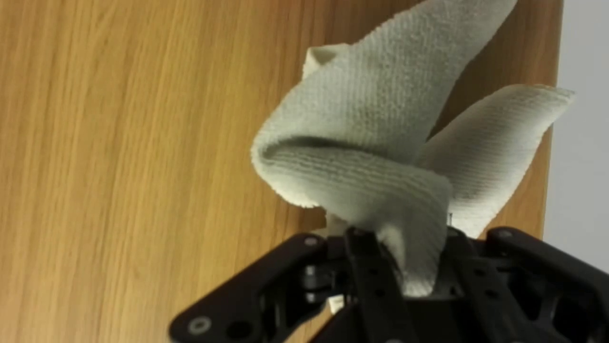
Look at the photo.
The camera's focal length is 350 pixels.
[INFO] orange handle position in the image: can't see any orange handle
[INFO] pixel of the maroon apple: not found
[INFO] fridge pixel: fridge not found
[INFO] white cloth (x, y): x=371, y=105
